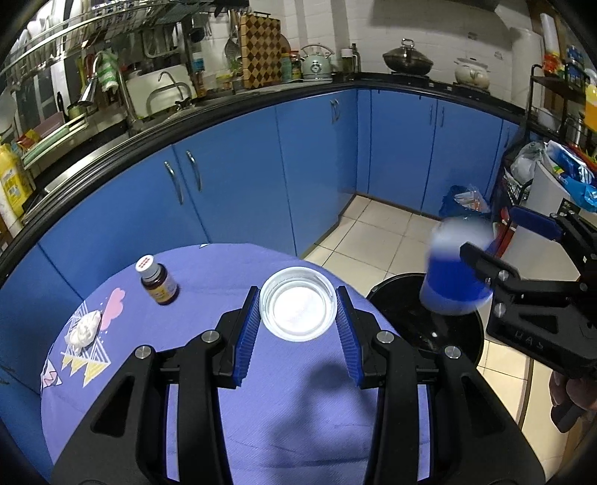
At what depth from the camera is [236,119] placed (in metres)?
0.544

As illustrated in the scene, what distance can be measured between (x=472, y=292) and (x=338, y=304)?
0.126 metres

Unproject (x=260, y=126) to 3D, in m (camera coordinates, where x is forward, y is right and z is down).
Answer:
(0.625, -0.111, -0.341)

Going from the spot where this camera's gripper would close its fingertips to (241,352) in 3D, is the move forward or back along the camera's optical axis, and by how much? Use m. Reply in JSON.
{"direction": "back", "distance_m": 0.056}

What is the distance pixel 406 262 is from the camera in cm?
105.0

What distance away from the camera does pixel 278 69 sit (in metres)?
1.045

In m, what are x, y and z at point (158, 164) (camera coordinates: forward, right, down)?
(0.416, -0.303, -0.165)

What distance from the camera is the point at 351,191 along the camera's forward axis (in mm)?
1403

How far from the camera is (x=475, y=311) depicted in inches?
11.02

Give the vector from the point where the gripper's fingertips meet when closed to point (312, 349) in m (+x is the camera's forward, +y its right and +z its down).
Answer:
(0.096, 0.016, 0.082)

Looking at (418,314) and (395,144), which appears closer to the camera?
(418,314)

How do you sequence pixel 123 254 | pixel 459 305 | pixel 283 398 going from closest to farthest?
1. pixel 459 305
2. pixel 283 398
3. pixel 123 254

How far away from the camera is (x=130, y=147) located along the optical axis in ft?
1.174

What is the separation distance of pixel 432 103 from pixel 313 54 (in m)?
0.792

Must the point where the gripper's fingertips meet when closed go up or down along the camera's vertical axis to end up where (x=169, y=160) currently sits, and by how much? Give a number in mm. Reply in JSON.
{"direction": "up", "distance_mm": 212}

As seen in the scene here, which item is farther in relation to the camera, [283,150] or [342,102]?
[342,102]

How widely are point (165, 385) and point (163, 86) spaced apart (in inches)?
40.18

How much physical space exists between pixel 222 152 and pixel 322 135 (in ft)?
1.664

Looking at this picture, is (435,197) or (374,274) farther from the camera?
(435,197)

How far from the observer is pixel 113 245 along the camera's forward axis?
1.235ft

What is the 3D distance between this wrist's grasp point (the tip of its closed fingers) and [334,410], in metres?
0.137

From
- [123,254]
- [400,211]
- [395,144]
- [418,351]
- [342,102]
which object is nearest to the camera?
[418,351]

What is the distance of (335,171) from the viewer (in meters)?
1.103

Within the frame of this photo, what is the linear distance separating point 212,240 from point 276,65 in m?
1.067

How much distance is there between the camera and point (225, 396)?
189 millimetres

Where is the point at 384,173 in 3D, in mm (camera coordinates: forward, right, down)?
(1294, 534, -409)

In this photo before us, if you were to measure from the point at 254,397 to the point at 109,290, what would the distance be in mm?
326
